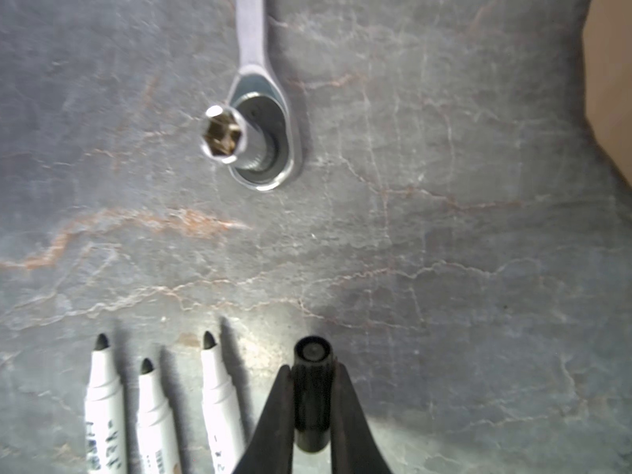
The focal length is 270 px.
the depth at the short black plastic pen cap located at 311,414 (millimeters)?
87 millimeters.

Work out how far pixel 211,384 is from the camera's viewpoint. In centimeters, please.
10.7 centimeters.

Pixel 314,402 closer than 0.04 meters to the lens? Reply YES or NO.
NO.

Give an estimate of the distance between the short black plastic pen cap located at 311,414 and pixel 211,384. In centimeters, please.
4.6 centimeters.

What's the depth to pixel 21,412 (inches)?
5.2 inches.

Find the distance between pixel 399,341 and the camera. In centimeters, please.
10.4 centimeters.

